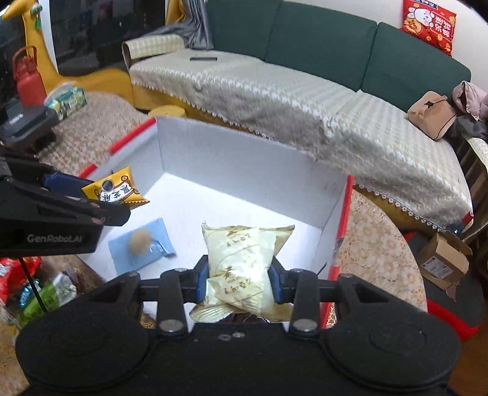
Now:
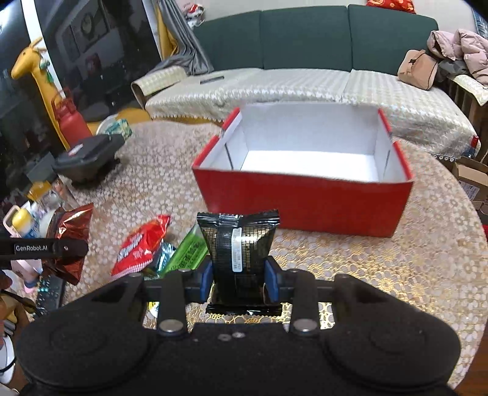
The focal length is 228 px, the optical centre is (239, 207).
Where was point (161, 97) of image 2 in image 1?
[145, 65]
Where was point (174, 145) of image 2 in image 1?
[104, 136]
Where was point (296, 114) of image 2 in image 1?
[224, 146]
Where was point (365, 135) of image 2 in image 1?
[317, 202]
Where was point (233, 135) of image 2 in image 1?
[132, 157]
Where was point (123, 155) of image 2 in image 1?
[63, 131]
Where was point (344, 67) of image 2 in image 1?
[351, 85]
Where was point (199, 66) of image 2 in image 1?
[199, 41]
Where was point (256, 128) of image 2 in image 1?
[173, 149]
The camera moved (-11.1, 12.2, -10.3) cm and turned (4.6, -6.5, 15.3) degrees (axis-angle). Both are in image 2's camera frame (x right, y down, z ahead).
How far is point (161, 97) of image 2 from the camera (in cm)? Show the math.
In image 1: (145, 65)
Lens distortion: too large to triangulate
Estimated depth ~ 132.6 cm
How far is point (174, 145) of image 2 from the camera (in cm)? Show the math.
In image 1: (104, 136)
Lens distortion: too large to triangulate
Estimated depth ~ 59.4 cm
